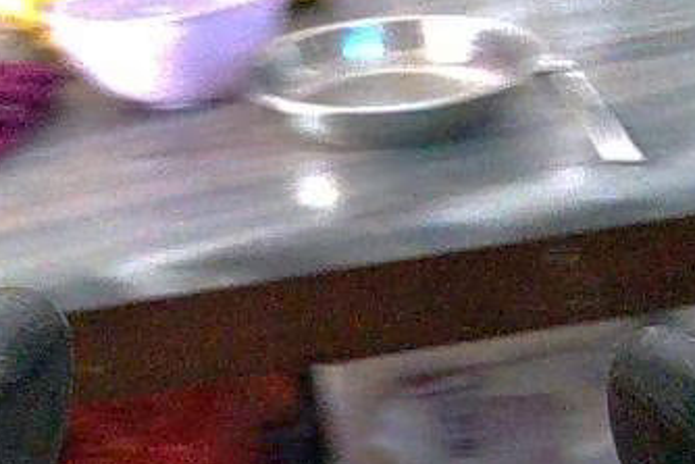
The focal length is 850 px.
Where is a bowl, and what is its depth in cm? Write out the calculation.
Position in the image: (169, 38)
Edge pixels: (72, 60), (285, 11)
Size in pixels = sqrt((285 - 72)^2 + (60 - 11)^2) = 219 px
Physical size: about 12.5 cm
Distance from the camera = focal length * physical size / size in pixels = 850 * 12.5 / 219 = 48.5 cm
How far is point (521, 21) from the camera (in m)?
0.559
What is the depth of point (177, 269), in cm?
36.3
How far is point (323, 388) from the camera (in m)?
0.971
